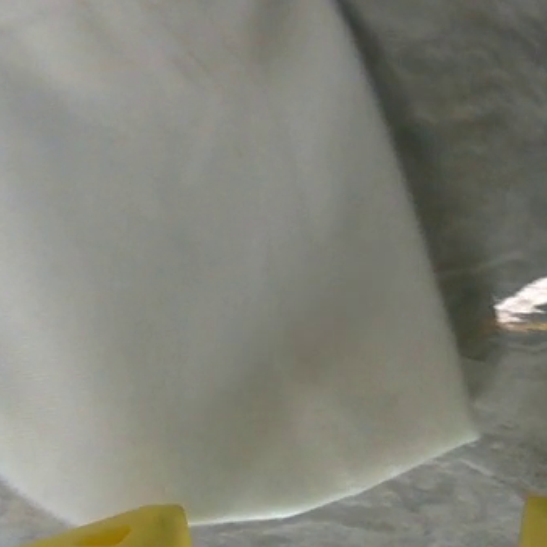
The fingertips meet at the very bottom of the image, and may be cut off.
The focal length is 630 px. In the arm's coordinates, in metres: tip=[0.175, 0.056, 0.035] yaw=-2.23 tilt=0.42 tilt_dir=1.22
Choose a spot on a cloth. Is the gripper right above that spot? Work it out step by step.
Cloth: pixel (118, 227)
Where the gripper would land: (395, 447)
Gap right in the picture ≈ -0.049 m
Gap up in the picture ≈ 0.033 m
Picture right, in the arm's axes = (cos(yaw), sin(yaw)) = (cos(-2.23), sin(-2.23)) = (-0.612, -0.790)
Picture up, in the arm's axes = (-sin(yaw), cos(yaw)) = (0.790, -0.612)
Move = gap right × picture right + gap up × picture up = -0.049 × (-0.612, -0.790) + 0.033 × (0.790, -0.612) = (0.056, 0.019) m
Target = tip + move = (0.175, 0.056) + (0.056, 0.019) = (0.231, 0.075) m
Distance to move = √(0.056² + 0.019²) = 0.059 m
Lined up (within 0.02 m)? 0.059 ≥ 0.02, so no
